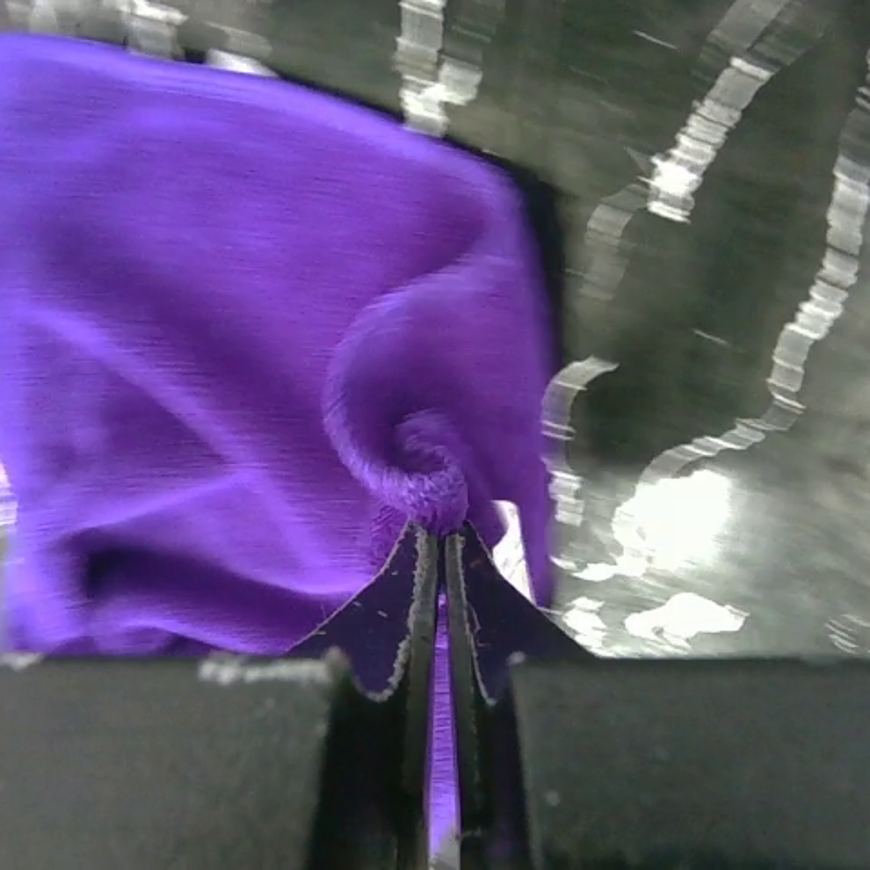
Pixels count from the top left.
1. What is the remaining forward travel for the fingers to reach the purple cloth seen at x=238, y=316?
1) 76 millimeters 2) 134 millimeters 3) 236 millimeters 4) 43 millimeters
4
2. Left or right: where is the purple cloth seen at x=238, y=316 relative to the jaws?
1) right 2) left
2
